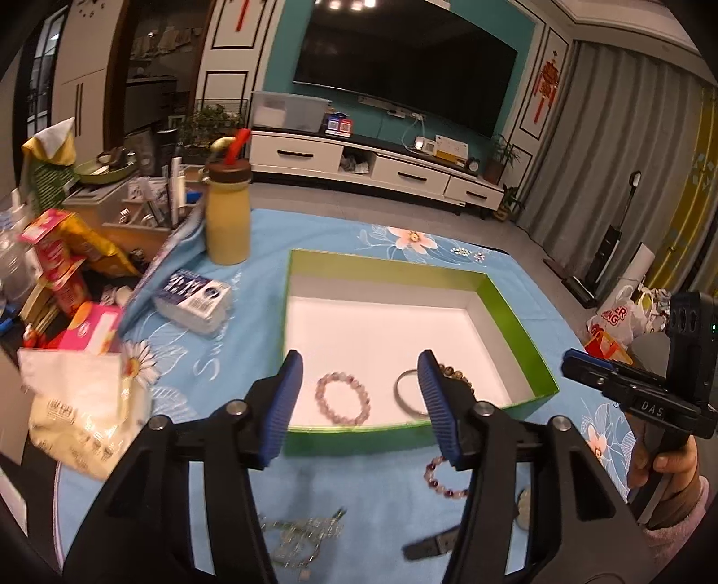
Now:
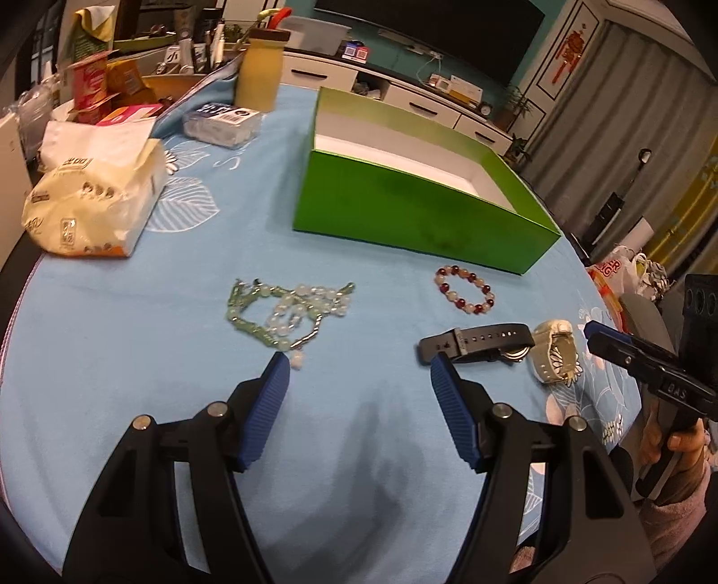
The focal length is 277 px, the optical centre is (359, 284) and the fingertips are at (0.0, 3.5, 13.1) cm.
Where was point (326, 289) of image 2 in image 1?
[320, 518]
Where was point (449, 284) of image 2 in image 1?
[438, 478]
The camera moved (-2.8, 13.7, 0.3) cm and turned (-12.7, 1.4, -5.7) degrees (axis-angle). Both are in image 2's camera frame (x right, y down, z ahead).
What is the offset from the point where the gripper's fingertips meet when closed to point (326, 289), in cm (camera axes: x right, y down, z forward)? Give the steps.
Same point in image 1: (320, 518)
Lens distortion: too large to triangulate
Estimated depth: about 19.1 cm
Right of the camera = (x - centre x) * depth / focal length = (326 - 359) * 19.1 / 277 = -2.3 cm
Down from the camera = (y - centre y) * depth / focal length = (289 - 284) * 19.1 / 277 = 0.3 cm
Offset = (right, down, depth) - fingertips = (-2.3, 0.3, 19.1) - (0.0, 3.5, 13.1) = (-2.3, -3.2, 6.0) cm
Would the fingertips close on that exact spot? no
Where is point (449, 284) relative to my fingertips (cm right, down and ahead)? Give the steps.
Same point in image 1: (438, 478)
Lens distortion: too large to triangulate
Estimated depth: about 24.2 cm
Right of the camera: about 8.3 cm
Down from the camera: about -0.1 cm
Offset = (right, down, depth) - fingertips = (8.3, -0.1, 24.2) - (0.0, 3.5, 13.1) = (8.3, -3.6, 11.1) cm
Would the fingertips close on that exact spot? no
